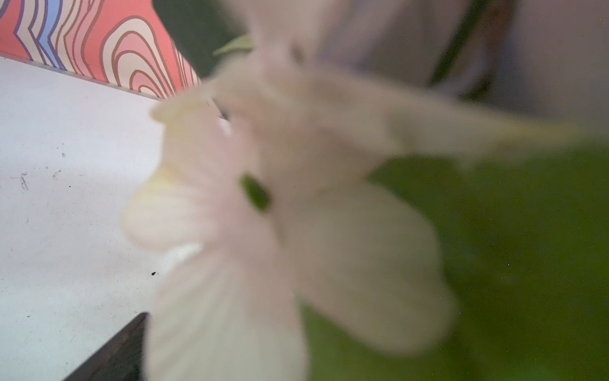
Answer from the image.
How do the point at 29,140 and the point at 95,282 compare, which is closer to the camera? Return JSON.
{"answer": "point at 95,282"}
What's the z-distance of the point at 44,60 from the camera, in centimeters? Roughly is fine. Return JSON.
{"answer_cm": 37}
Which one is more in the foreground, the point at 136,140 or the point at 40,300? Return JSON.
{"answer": "point at 40,300"}
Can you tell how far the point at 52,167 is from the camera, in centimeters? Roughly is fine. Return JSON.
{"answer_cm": 27}
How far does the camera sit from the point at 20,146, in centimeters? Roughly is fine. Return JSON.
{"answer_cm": 27}
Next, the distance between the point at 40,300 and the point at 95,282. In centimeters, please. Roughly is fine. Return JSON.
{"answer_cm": 4}
